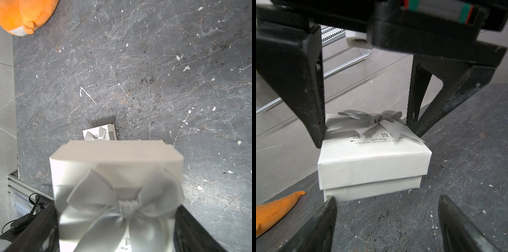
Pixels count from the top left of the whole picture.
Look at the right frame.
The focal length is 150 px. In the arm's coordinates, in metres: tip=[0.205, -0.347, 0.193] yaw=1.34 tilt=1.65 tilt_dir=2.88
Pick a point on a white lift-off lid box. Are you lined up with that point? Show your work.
White lift-off lid box: at (373, 162)
Going straight down, the gripper lands at: (387, 206)
Gap right in the picture ≈ 0.003 m
Gap up in the picture ≈ 0.007 m
Picture right, in the arm's axes = (cos(yaw), sin(yaw)) = (cos(1.34), sin(1.34)) = (0.229, 0.973)
Picture up, in the arm's axes = (-sin(yaw), cos(yaw)) = (-0.973, 0.229)
Move = gap right · picture right + gap up · picture up = 0.003 · (0.229, 0.973) + 0.007 · (-0.973, 0.229) = (-0.006, 0.005) m
New position = tip + move = (0.205, -0.347) + (-0.006, 0.005) = (0.199, -0.342) m
Distance to move = √((-0.006)² + 0.005²) = 0.008 m
Lined up (within 0.02 m)? 0.008 < 0.02, so yes
